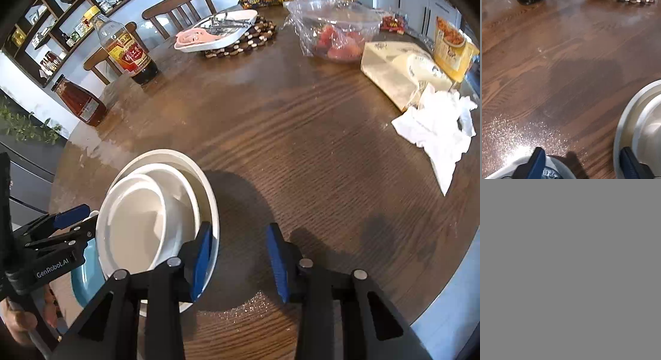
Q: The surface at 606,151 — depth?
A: 159 millimetres
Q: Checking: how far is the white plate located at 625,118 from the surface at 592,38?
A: 159 millimetres
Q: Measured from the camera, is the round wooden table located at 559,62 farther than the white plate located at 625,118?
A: yep
